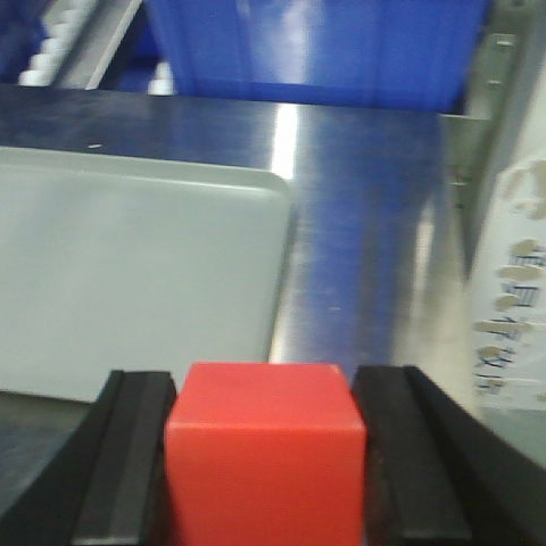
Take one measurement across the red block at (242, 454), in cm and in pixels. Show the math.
Actual span ≈ 3.2 cm
Edge pixels: (165, 454), (365, 454)
Span in the image = 365 - 165 = 200 px
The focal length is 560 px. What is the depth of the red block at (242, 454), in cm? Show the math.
Distance = focal length · actual span / span in the image = 560 · 3.2 / 200 = 9.0 cm
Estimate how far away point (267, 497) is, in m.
0.093
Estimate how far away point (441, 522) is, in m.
0.077
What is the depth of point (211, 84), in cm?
59.2
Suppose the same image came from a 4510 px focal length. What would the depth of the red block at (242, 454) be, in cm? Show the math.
Distance = focal length · actual span / span in the image = 4510 · 3.2 / 200 = 72.2 cm
